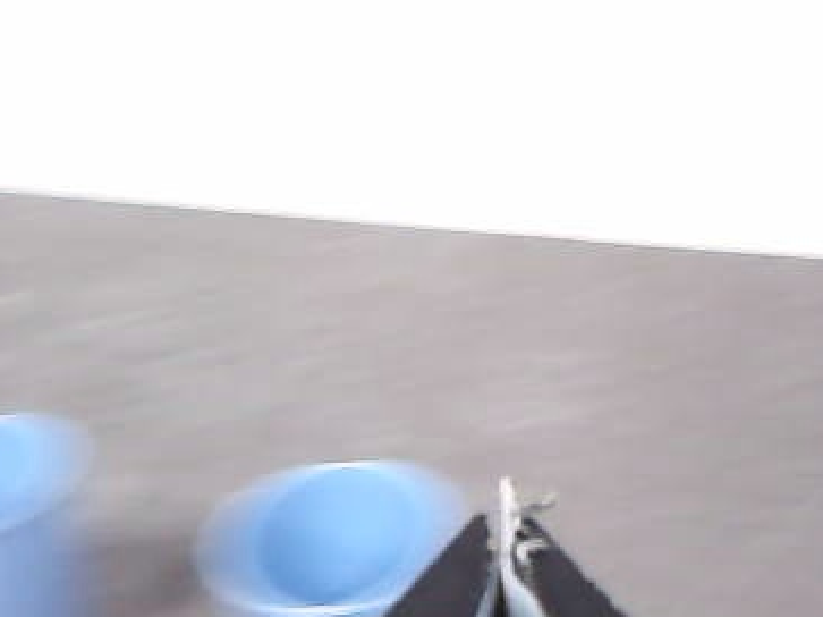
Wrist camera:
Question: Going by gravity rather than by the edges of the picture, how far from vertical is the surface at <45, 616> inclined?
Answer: About 5°

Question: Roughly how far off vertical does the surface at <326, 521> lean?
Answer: About 9°

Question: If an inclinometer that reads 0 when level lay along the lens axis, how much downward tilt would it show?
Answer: About 30°

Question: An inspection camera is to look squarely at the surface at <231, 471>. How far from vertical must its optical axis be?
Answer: About 0°

